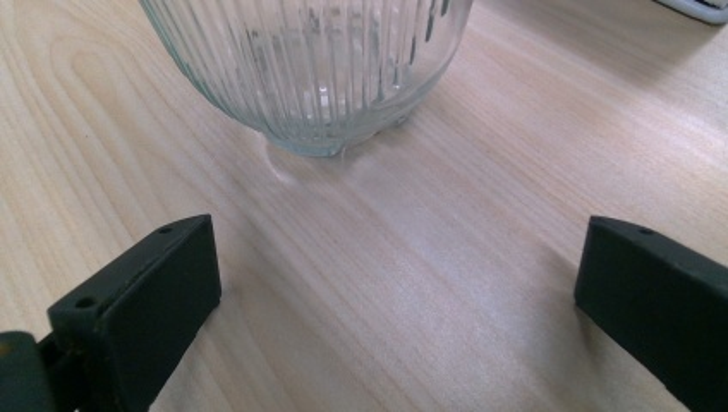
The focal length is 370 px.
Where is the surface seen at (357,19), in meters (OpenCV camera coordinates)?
(-0.001, -0.034, 0.068)

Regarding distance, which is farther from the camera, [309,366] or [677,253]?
[309,366]

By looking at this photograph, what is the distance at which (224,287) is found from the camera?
99 mm

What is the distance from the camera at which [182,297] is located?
70 millimetres

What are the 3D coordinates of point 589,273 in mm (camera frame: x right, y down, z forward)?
(49, 15, 81)

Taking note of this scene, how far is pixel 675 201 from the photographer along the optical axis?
11.1 cm

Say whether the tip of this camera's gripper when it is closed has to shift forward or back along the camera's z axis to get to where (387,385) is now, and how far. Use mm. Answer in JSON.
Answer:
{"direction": "back", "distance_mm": 24}

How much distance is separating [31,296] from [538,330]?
5.20 inches

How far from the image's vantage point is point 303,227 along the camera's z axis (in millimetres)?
107

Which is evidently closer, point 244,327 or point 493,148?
point 244,327

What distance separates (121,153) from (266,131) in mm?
59

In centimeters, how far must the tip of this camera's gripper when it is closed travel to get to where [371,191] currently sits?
1.3

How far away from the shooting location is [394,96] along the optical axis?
0.087 metres

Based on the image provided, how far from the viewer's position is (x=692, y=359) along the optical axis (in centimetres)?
6.1

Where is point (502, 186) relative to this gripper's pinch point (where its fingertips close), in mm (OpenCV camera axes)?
(33, -12, 1)

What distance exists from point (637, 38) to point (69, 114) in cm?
20.8

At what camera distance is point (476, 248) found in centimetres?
10.4

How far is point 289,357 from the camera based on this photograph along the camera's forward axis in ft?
0.299

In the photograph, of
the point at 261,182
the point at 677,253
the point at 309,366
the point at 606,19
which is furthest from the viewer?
the point at 606,19

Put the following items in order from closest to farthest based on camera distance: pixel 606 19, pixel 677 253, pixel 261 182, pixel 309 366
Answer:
pixel 677 253, pixel 309 366, pixel 261 182, pixel 606 19

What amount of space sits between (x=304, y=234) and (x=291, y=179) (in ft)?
0.062

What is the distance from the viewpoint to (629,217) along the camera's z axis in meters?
0.109

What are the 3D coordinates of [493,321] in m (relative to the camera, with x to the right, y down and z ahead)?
(0.033, 0.030, 0.095)

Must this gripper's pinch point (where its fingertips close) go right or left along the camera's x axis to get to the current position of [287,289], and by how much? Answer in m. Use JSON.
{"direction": "left", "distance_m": 0.029}

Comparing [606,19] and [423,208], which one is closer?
[423,208]

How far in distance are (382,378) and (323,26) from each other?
0.078 m

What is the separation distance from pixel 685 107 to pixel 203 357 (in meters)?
0.170
